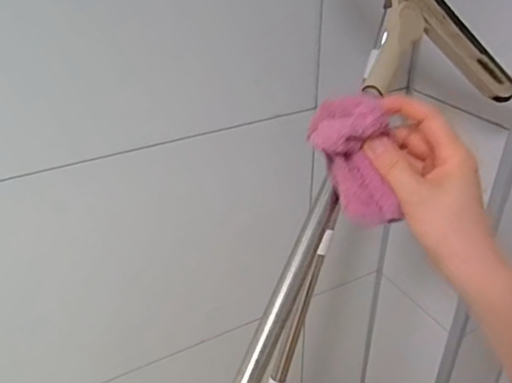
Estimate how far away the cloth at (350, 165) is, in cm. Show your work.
Edges: (348, 96), (367, 225)
Physical size ~ 9.9 cm
Size in the image = sqrt((367 - 348)**2 + (225 - 96)**2) = 130 px
Focal length ~ 470 px
Depth = focal length * physical size / size in the image = 470 * 9.9 / 130 = 35.8 cm
